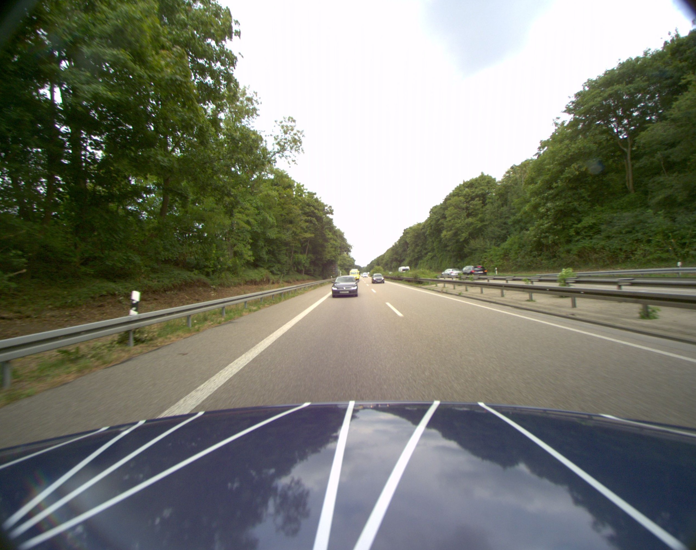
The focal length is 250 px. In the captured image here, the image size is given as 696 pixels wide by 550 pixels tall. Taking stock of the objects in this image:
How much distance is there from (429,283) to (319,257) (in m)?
28.6

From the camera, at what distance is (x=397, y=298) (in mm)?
15233

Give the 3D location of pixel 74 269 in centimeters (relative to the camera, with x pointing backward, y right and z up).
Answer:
(-952, -1019, 20)

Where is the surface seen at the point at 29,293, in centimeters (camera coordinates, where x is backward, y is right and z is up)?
(-784, -972, -57)

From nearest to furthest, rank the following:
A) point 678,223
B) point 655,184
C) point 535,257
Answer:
point 678,223 → point 655,184 → point 535,257

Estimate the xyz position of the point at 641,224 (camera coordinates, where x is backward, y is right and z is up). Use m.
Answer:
(-20.73, 24.74, 4.21)

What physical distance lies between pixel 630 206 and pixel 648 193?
10.0 feet

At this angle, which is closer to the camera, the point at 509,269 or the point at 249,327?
the point at 249,327

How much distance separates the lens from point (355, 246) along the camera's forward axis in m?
77.7

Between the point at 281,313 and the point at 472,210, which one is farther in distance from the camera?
the point at 472,210

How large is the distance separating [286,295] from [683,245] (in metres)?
31.4

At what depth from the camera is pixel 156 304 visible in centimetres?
1102

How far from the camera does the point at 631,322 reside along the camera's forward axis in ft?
20.7

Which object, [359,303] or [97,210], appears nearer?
[97,210]

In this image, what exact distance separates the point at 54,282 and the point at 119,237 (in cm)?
239

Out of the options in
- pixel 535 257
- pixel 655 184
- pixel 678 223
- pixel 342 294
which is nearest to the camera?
pixel 342 294

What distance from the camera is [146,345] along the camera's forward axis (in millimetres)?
5867

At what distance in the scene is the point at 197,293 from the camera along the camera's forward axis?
14.1m

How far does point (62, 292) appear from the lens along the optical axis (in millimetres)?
8749

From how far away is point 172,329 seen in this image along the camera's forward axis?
25.6ft

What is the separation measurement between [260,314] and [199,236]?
886 cm

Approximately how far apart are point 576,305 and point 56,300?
16.7m

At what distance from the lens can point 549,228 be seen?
93.8 feet
